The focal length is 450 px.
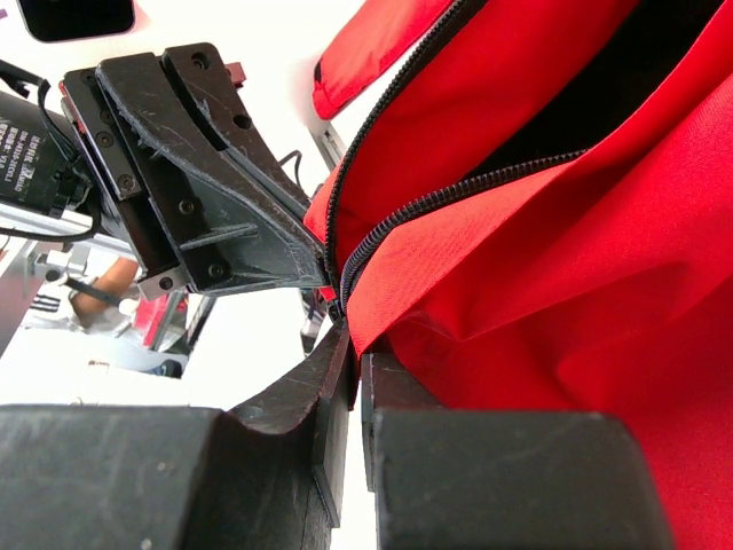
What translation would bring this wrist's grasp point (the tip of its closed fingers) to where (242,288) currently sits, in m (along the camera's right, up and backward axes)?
(-0.050, 0.012, -0.038)

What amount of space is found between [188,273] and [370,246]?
0.110 m

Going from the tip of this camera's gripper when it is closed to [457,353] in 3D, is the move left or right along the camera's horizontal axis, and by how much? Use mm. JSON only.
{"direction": "right", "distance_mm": 33}

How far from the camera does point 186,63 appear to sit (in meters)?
0.189

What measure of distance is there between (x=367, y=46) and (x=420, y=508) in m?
0.628

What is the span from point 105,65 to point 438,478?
0.201 metres

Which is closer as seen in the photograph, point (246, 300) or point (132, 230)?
point (132, 230)

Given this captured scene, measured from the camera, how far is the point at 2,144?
0.215 metres

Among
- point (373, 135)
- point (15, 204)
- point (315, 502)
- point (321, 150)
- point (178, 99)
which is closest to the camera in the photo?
point (315, 502)

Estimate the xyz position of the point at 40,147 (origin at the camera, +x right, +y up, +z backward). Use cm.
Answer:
(-16.9, 6.3, -22.4)

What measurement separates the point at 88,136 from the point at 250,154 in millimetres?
69

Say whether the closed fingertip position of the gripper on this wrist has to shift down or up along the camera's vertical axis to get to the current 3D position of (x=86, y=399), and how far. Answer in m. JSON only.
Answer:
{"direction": "down", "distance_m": 0.191}

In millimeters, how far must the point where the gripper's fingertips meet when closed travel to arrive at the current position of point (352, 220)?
37

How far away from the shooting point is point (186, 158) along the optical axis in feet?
0.564

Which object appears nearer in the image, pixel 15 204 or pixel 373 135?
pixel 373 135

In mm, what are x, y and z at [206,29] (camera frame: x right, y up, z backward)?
(-238, 339, -624)

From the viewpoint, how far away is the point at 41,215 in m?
0.257

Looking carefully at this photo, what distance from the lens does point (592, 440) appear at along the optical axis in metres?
0.033

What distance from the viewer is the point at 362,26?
23.65 inches

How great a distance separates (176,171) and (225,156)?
2.9 cm

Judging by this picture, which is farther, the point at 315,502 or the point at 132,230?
the point at 132,230

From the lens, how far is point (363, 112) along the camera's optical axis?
591 millimetres

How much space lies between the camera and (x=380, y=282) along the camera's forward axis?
11.8 cm

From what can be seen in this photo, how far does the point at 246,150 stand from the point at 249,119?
0.021 meters

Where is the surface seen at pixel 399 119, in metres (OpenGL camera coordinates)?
(0.007, 0.048, -0.141)

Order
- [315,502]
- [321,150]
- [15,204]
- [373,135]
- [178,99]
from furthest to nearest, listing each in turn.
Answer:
1. [321,150]
2. [15,204]
3. [178,99]
4. [373,135]
5. [315,502]

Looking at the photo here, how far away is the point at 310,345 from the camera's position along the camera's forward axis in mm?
484
